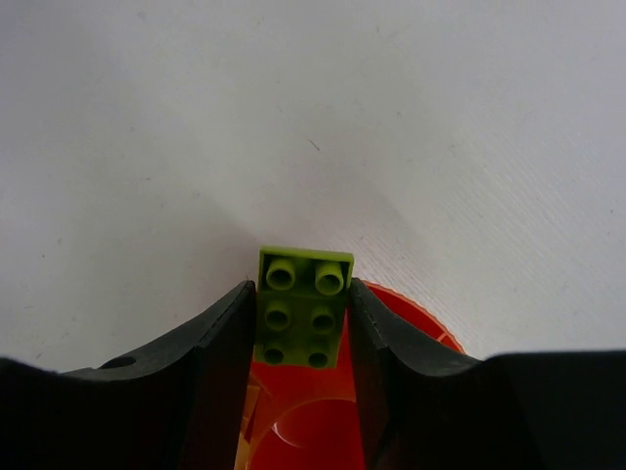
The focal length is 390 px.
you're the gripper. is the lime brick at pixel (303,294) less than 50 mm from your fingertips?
Yes.
